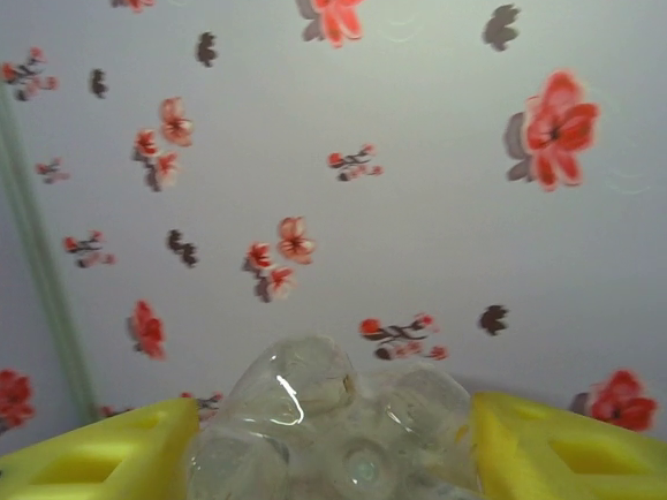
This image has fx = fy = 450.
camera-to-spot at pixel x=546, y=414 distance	3.2 inches
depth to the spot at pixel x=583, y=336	20.5 inches
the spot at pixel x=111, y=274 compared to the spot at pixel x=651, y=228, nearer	The spot at pixel x=651, y=228
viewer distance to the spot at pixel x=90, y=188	28.9 inches
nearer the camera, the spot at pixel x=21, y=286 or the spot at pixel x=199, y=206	The spot at pixel x=199, y=206
